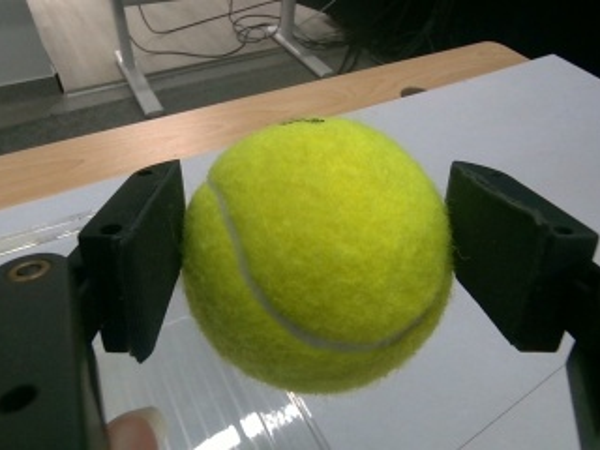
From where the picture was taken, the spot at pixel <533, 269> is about 70 mm away.
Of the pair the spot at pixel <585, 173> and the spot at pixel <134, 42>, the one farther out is the spot at pixel <134, 42>.
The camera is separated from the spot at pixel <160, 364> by 237 mm.
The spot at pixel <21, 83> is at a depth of 1518 mm.
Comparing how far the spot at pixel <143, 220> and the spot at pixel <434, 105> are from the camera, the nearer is the spot at pixel <143, 220>.
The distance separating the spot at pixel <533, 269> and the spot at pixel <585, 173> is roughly 437 mm.
